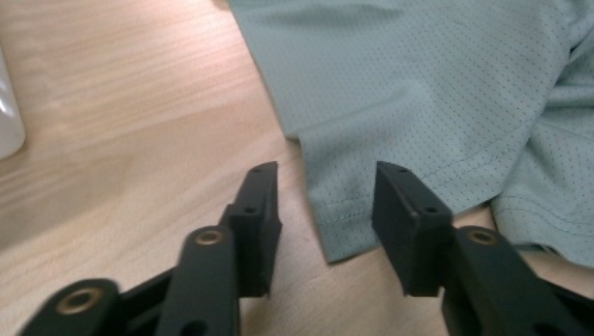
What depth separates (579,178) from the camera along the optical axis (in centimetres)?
12.2

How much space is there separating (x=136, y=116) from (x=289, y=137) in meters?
0.064

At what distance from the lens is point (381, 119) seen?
12.2cm

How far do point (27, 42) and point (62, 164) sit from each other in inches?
2.94

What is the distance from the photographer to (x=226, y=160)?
0.393 ft

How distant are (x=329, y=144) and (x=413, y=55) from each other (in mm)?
74

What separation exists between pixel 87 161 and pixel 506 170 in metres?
0.163

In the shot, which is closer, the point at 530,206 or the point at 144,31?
the point at 530,206

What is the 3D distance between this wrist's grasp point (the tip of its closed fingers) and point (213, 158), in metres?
0.044

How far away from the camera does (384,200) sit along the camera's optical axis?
0.281 feet

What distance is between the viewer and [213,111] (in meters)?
0.131

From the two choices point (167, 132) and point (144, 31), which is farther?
point (144, 31)

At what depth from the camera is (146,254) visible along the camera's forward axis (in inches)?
3.96

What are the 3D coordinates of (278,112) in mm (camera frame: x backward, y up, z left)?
(-132, 24, 8)

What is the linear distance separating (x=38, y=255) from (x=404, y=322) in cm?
12.0

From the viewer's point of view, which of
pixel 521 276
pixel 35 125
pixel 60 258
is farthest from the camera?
pixel 35 125

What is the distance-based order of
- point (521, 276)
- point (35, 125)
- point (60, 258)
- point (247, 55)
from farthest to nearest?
point (247, 55) > point (35, 125) > point (60, 258) > point (521, 276)

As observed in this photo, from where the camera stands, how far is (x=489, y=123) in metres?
0.129

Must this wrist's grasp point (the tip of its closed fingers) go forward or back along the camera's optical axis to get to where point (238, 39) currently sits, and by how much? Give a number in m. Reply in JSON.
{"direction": "forward", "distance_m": 0.040}

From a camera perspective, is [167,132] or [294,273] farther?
[167,132]

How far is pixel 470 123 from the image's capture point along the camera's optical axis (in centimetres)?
13.1

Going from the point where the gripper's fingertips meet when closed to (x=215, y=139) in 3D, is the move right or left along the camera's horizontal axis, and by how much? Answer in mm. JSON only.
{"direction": "left", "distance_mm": 43}

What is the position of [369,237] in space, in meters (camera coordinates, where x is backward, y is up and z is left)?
(-0.105, -0.024, -0.025)

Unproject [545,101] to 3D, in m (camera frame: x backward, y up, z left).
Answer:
(-0.128, 0.028, -0.106)

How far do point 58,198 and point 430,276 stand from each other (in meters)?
0.122

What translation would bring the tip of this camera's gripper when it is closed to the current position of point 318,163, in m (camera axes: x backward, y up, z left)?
(-0.004, 0.009, 0.001)

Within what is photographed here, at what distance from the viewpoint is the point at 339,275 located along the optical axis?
10.3cm
